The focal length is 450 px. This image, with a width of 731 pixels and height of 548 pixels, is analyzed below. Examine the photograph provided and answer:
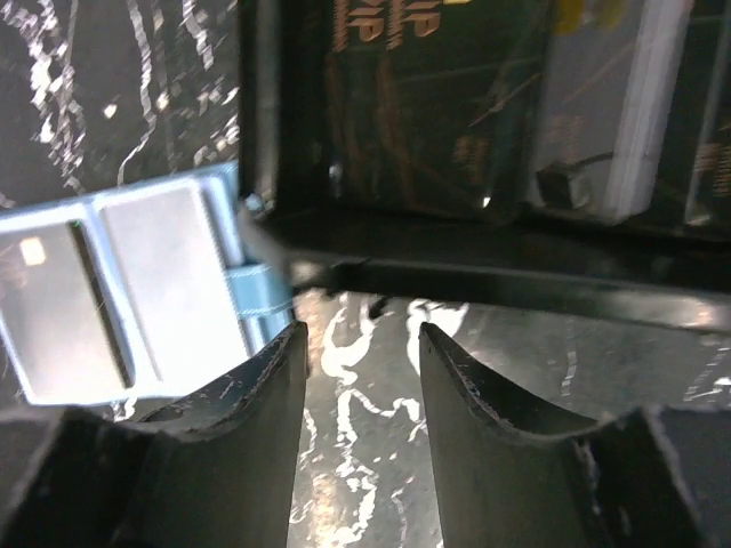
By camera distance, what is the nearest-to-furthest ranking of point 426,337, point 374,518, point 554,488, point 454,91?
point 554,488 < point 426,337 < point 454,91 < point 374,518

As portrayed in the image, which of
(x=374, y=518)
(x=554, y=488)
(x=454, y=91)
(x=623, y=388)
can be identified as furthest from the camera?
(x=374, y=518)

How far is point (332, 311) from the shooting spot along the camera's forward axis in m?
0.198

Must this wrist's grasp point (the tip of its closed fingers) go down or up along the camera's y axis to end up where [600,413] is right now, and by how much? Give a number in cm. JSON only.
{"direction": "down", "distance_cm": 3.7}

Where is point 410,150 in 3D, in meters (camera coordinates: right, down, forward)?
(0.015, -0.048, 0.168)

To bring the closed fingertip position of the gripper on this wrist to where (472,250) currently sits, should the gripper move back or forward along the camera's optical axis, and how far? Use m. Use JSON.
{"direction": "back", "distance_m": 0.029}

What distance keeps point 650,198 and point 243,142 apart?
0.450ft

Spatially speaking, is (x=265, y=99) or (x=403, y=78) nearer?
(x=265, y=99)

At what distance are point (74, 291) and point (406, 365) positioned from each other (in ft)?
0.519

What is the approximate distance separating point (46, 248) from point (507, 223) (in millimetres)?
203

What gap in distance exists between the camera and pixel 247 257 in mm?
181

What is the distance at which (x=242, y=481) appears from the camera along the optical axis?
0.072 meters

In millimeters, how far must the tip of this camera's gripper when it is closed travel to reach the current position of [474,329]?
58

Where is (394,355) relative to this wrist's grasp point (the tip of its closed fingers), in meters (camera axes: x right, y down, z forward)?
(0.013, 0.014, 0.048)

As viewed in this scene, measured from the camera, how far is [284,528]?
0.107 metres

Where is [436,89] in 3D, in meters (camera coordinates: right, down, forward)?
(0.024, -0.068, 0.160)

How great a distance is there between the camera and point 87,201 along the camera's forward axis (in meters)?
0.201

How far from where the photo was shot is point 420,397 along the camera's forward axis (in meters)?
0.200

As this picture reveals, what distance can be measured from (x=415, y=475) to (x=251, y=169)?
0.157 meters

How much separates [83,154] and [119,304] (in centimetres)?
7.1

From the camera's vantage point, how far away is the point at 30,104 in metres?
0.202

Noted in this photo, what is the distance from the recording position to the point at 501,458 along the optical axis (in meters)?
0.060

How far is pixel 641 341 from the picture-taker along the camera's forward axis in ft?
0.569

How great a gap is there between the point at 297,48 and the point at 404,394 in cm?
14.5

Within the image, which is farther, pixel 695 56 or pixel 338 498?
pixel 338 498

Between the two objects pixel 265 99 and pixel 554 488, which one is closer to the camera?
pixel 554 488

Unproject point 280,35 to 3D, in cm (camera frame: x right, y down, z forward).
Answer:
(-2.8, -7.6, 13.8)
